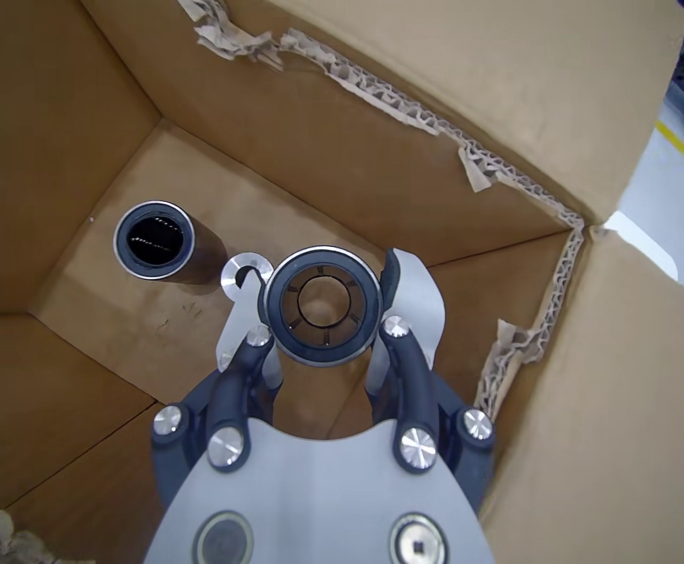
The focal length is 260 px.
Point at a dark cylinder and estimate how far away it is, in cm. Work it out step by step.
Location: (160, 241)
Endpoints: (167, 281), (174, 204)
Size in the image = √((174 − 167)² + (281 − 204)²) = 77 px
Actual size ≈ 4.8 cm
Distance from the camera = focal length × actual size / size in the image = 260 × 4.8 / 77 = 16.2 cm
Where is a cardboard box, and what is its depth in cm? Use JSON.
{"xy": [473, 140], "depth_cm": 9.4}
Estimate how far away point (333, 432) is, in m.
0.214
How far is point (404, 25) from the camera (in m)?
0.085
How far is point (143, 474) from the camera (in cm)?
14.0
